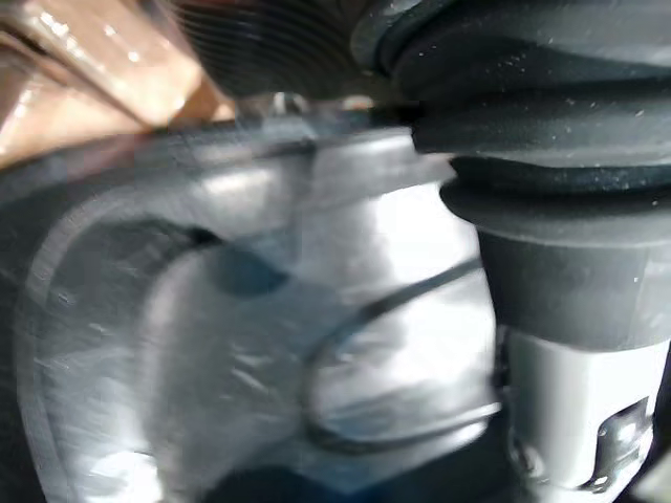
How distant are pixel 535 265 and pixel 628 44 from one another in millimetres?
54

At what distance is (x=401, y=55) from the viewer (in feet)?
0.248

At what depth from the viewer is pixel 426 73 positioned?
0.245ft

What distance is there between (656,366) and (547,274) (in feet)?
0.161

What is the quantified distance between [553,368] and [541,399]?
1.6cm

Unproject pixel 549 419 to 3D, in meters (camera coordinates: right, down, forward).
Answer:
(0.072, 0.056, 0.114)

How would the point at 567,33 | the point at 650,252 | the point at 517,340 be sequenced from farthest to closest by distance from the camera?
the point at 517,340 → the point at 650,252 → the point at 567,33

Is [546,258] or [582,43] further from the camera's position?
[546,258]

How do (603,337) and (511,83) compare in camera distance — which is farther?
(603,337)

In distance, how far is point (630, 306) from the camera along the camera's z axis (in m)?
0.085

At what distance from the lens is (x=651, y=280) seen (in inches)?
3.15

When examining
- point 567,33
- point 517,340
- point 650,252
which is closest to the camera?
point 567,33

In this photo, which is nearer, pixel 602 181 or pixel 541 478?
pixel 602 181

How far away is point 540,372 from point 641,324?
3.3 centimetres

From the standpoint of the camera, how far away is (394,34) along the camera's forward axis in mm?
72

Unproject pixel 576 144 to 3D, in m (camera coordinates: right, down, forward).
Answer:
(0.044, -0.023, 0.061)

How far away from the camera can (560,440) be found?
118 mm

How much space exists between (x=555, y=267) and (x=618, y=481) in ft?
0.426

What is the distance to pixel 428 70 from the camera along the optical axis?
0.074 metres

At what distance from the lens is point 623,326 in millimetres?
88

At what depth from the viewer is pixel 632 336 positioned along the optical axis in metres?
0.089

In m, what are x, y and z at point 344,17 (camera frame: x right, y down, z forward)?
(-0.001, -0.060, 0.078)

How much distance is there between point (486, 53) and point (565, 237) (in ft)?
0.141
